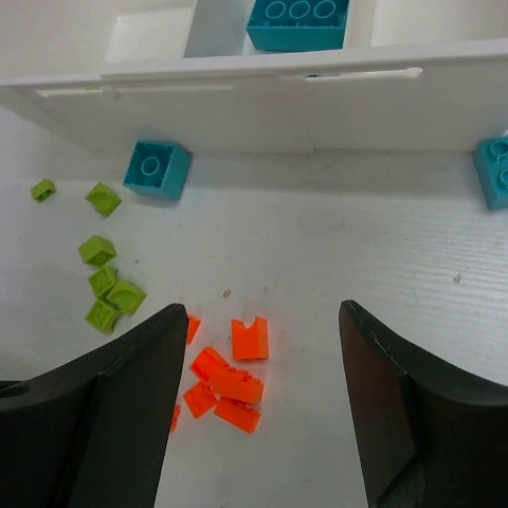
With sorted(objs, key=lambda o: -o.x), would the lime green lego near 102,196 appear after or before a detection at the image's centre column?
after
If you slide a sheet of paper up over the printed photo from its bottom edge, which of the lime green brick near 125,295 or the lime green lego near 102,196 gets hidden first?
the lime green brick
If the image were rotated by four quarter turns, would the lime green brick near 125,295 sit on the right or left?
left
